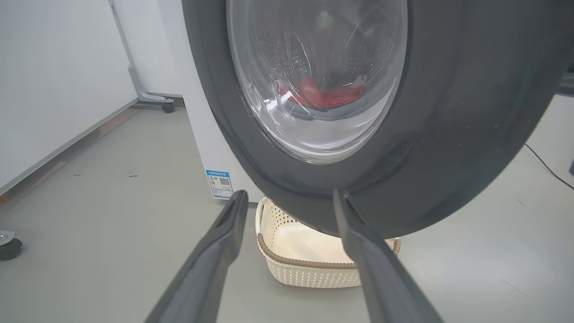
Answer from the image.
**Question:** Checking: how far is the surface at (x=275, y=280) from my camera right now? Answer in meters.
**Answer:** About 0.473 m.

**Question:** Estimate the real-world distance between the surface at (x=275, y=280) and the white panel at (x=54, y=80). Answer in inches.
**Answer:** They're about 36.1 in apart.

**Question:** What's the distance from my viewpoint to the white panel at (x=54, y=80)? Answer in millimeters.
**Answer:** Roughly 663 mm from the viewpoint.

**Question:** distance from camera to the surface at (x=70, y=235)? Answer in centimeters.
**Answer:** I'd say 47.7 cm.

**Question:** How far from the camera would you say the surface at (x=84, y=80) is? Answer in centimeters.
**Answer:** It's 75.2 cm away.

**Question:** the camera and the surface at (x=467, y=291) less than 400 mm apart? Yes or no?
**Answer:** no

